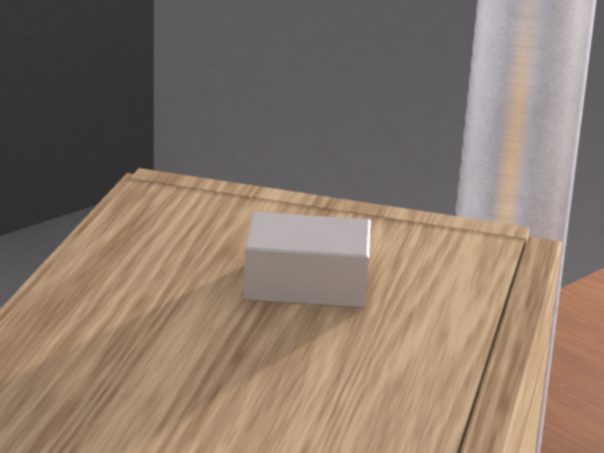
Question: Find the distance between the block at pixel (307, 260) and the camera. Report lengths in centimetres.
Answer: 57.5 cm

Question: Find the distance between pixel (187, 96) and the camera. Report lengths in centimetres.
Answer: 469.0 cm

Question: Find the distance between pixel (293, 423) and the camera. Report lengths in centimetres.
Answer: 51.1 cm

